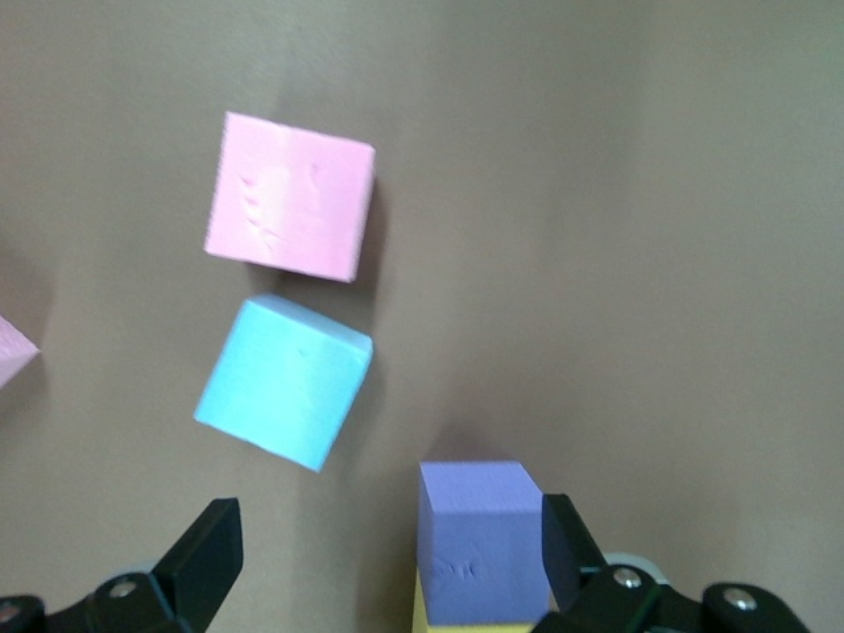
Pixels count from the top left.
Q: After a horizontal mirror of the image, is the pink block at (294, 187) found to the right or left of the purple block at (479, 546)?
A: Right.
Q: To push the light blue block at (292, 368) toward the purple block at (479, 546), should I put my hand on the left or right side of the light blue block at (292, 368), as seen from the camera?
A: Left.
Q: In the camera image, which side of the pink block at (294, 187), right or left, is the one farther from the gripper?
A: Left.
